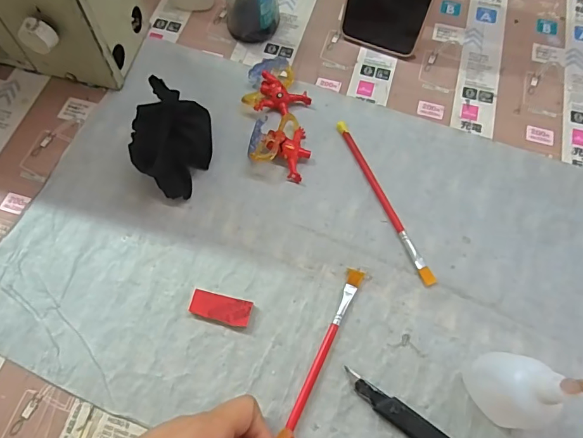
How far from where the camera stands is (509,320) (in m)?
0.319

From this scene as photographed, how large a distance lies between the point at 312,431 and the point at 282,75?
0.292 metres

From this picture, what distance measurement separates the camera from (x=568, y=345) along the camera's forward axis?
0.313m

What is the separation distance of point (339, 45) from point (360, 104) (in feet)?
0.245

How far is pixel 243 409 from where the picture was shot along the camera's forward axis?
25.9 cm

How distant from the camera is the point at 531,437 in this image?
28.8 cm

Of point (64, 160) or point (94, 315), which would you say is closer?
point (94, 315)

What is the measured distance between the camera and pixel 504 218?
13.75 inches

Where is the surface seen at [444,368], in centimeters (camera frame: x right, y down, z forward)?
(10.5, 10.2, 30.4)

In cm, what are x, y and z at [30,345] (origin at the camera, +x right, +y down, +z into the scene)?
(-18.3, 8.8, 30.2)

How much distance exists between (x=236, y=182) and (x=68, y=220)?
0.447ft

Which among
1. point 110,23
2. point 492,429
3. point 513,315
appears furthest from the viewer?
point 110,23

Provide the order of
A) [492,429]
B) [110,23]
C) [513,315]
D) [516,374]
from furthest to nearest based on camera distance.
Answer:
[110,23] → [513,315] → [492,429] → [516,374]

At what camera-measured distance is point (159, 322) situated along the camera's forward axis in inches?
12.27

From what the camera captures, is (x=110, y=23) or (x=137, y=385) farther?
(x=110, y=23)

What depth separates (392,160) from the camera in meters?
0.365

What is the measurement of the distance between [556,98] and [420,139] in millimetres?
139

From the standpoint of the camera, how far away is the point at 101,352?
30.2 cm

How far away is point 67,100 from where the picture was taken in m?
0.387

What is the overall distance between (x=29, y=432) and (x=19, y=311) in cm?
8.2

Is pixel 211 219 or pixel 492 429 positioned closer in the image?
pixel 492 429

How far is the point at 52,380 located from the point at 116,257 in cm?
9.2

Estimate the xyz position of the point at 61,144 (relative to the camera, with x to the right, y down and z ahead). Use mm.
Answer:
(-201, -65, 370)
